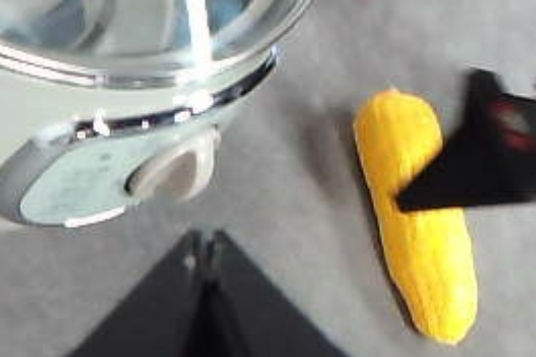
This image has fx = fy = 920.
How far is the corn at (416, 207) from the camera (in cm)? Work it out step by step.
Physical span ≈ 13.5 cm
Edges: (387, 89), (450, 343)
Apparent span = sqrt((450 - 387)^2 + (343 - 89)^2) = 262 px
Depth = focal length * physical span / apparent span = 920 * 13.5 / 262 = 47.4 cm
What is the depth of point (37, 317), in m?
0.374
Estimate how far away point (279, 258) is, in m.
0.450
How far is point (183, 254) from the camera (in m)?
0.121
